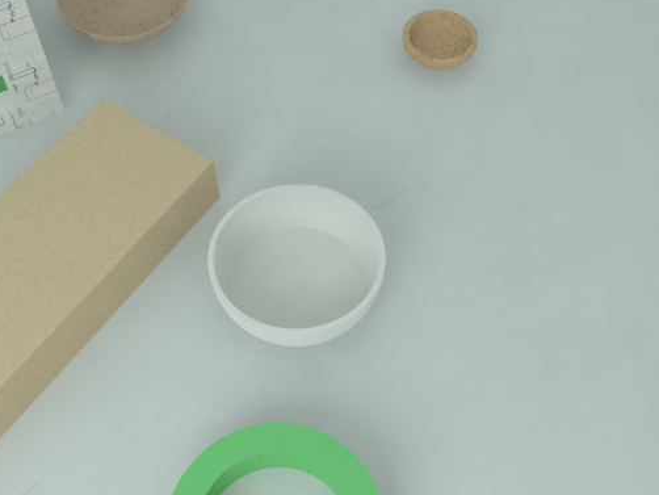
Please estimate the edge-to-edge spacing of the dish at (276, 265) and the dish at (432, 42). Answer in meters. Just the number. 0.141
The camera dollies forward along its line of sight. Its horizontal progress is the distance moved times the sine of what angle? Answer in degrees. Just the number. 33
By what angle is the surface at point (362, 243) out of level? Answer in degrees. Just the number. 72
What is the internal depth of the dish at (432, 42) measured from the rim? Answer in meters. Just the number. 0.010
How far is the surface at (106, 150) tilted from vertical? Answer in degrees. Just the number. 90
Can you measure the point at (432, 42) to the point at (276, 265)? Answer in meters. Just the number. 0.215
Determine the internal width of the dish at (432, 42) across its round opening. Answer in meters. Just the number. 0.044
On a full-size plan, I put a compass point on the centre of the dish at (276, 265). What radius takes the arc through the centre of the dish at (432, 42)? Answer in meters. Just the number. 0.217
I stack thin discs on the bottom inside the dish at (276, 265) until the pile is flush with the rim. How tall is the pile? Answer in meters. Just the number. 0.029
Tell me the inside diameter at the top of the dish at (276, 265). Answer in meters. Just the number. 0.094
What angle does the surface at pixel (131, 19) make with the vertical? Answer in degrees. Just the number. 90
